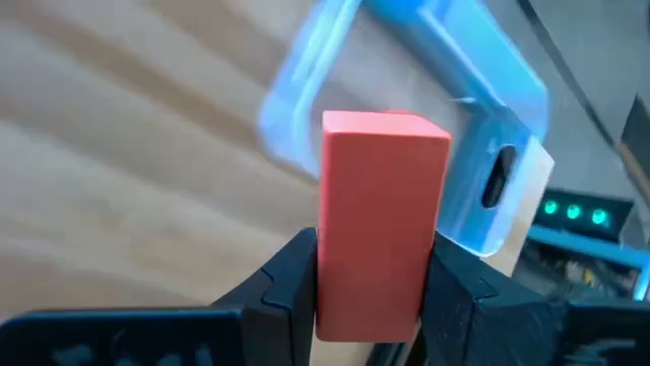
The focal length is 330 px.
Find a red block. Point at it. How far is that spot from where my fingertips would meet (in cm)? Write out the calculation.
Where the fingertips would meet: pixel (363, 239), depth ≈ 10.9 cm
Red block: pixel (381, 224), depth ≈ 8.0 cm
Ahead = object depth − fingertip depth = 8.0 − 10.9 = -2.9 cm
Right of the fingertips ≈ 0.1 cm
Down from the fingertips ≈ -0.9 cm
Total distance = √(ahead² + right² + down²) = √((-2.9)² + 0.1² + (-0.9)²) = 3.0 cm
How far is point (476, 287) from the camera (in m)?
0.066
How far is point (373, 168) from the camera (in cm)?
7.5
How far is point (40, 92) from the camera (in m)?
0.163
